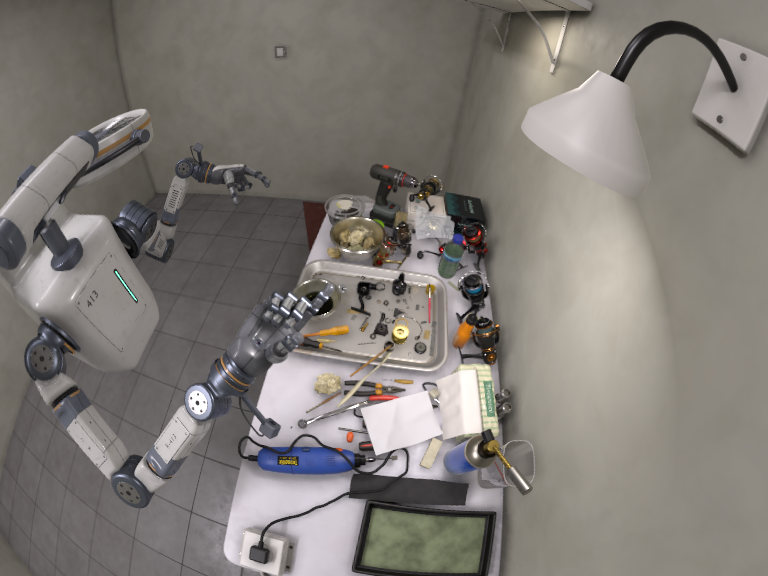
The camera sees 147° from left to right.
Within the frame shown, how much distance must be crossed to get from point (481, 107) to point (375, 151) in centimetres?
96.8

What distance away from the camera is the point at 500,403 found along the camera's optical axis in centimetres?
66.8

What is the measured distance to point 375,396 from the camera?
26.43 inches

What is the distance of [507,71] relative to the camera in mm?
866

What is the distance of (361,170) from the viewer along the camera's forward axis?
7.088 ft

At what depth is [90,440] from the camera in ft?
0.914

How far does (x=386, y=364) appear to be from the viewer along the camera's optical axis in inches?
28.29

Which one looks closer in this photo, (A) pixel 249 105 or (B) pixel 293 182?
(A) pixel 249 105

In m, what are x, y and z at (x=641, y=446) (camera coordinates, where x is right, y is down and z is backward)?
(0.326, 0.201, -0.241)

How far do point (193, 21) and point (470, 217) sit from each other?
7.593ft

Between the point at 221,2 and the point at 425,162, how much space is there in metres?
1.930

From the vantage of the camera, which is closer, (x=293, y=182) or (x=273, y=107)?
(x=273, y=107)

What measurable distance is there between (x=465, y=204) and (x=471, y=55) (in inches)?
46.61

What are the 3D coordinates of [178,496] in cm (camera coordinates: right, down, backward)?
(-97.9, 99.3, -94.3)

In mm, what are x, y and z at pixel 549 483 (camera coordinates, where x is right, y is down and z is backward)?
(302, 357, -408)

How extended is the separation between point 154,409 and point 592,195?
1963 millimetres

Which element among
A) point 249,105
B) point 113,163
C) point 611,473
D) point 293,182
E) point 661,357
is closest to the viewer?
point 661,357

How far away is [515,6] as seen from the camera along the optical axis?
601 mm

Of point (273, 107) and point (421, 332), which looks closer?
point (421, 332)

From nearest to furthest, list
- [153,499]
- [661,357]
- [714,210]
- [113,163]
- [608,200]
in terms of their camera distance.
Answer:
[714,210] → [661,357] → [608,200] → [113,163] → [153,499]

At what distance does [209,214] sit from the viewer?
2215 mm

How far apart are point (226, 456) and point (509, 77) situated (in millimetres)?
2009

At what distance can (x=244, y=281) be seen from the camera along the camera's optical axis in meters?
1.805
